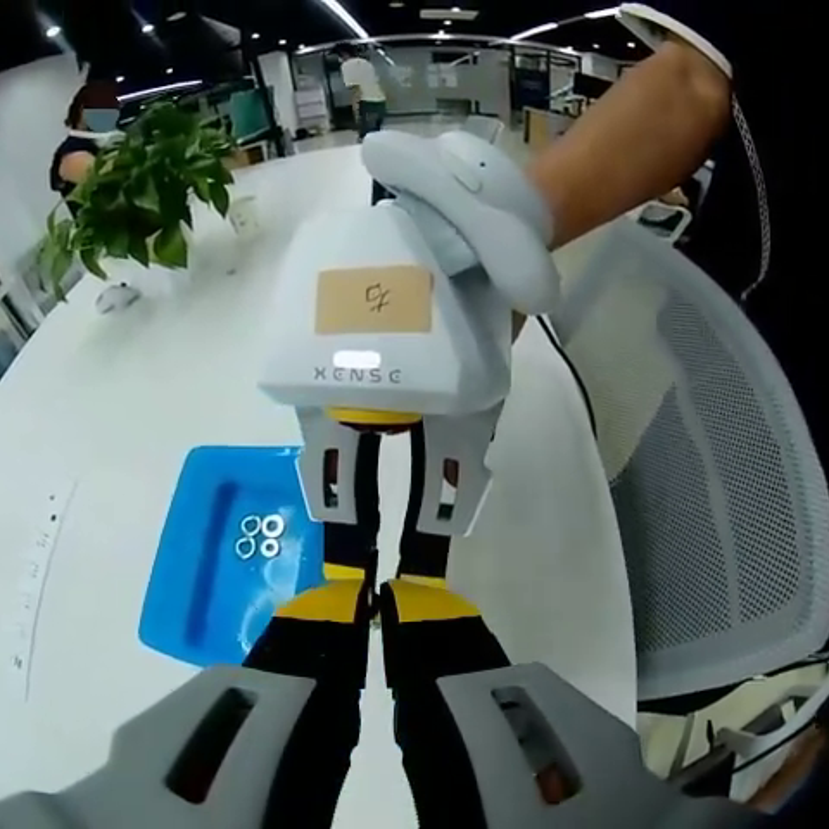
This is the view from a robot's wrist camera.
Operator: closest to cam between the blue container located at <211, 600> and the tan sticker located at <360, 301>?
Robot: the tan sticker
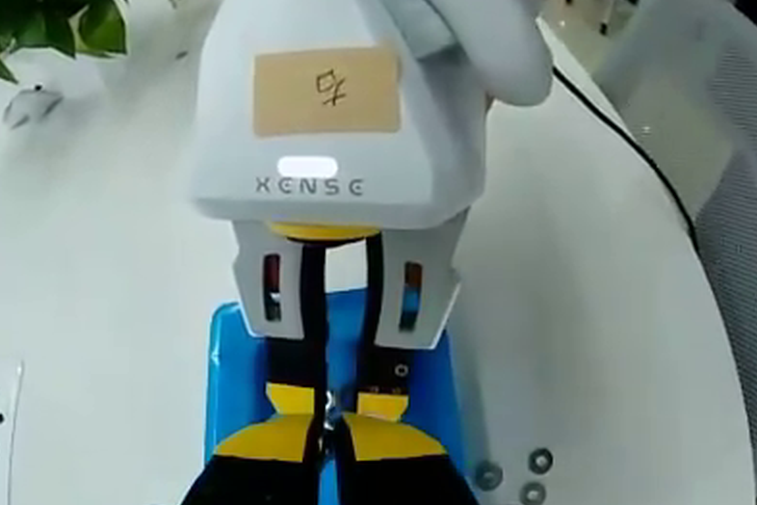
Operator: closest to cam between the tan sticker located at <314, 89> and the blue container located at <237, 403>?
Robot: the tan sticker
